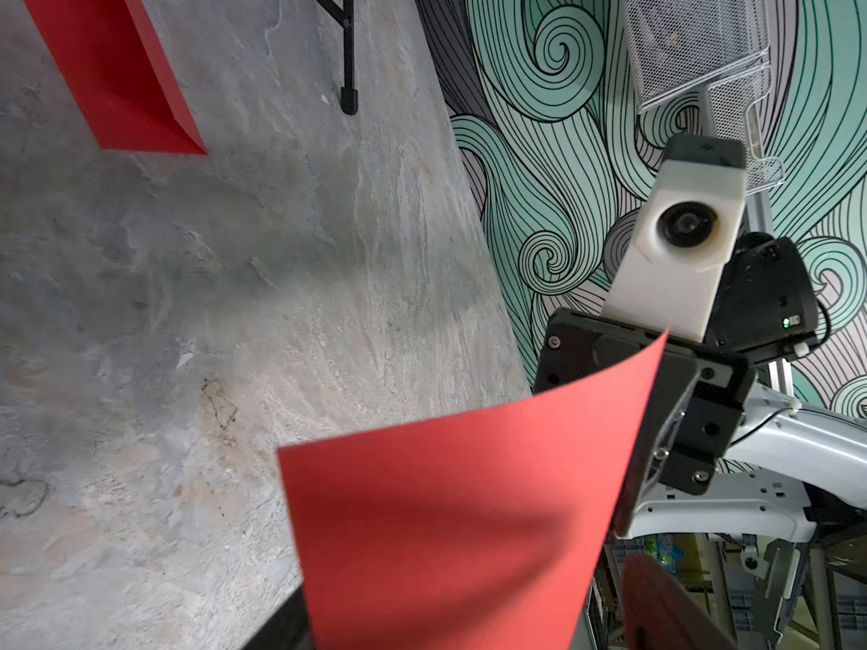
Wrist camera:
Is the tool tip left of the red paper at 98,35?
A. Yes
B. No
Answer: B.
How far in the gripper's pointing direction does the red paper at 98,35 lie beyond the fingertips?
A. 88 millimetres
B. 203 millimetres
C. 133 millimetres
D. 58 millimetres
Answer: B.
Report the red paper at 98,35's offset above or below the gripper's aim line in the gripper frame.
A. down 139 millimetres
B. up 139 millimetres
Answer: B.
